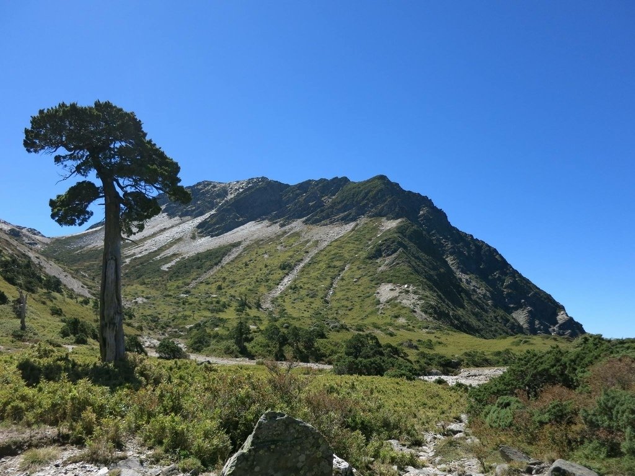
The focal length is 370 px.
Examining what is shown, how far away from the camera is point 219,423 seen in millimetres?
9500

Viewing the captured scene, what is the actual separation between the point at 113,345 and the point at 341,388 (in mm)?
12288

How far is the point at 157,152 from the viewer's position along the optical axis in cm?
2155

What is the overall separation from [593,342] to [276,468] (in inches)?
724

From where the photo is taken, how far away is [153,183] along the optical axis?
21.2 meters

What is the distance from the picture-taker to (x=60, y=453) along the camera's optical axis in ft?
25.1

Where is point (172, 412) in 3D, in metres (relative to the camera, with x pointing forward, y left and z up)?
(10.13, 3.92, -4.72)

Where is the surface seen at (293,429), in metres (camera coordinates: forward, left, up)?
(7.93, 0.50, -4.05)

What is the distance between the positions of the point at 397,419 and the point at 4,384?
13475mm

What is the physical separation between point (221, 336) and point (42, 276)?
39.6 metres

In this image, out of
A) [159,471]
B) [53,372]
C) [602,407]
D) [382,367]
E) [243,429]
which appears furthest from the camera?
[382,367]

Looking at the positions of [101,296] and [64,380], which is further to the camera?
[101,296]

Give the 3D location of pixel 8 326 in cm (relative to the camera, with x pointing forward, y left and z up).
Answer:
(2975, 2454, -706)

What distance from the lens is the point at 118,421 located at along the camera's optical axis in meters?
8.91

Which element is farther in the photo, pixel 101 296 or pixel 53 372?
pixel 101 296

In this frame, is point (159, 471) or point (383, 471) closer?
point (159, 471)

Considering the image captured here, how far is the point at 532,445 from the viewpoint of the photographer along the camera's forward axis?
41.1ft

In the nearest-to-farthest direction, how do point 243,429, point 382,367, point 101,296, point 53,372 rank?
point 243,429 → point 53,372 → point 101,296 → point 382,367

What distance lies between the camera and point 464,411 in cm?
2066

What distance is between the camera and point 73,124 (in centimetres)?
1936

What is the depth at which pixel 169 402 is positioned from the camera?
11016mm

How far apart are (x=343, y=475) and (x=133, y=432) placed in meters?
5.19

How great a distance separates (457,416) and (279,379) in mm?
11873
